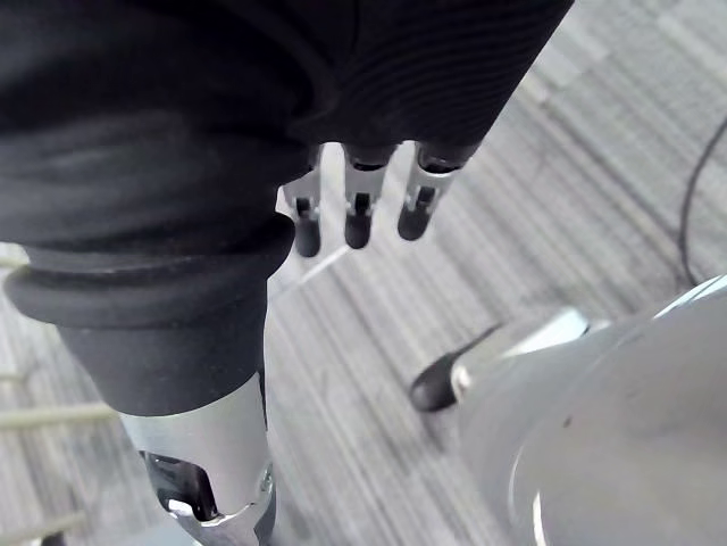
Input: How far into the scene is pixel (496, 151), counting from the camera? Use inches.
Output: 22.8 in
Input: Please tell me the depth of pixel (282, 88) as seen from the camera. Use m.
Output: 0.050 m
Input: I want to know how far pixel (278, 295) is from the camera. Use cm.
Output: 70.5 cm
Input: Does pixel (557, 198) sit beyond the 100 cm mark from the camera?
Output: no
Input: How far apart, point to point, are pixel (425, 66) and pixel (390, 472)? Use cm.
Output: 63.7 cm
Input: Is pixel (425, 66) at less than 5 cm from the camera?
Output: no
